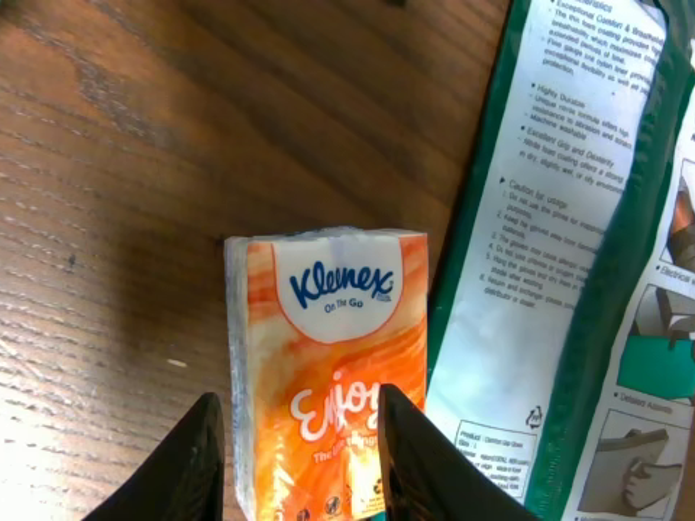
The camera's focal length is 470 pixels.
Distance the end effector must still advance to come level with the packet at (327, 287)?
Around 2.6 centimeters
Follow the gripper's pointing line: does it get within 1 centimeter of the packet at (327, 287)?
No
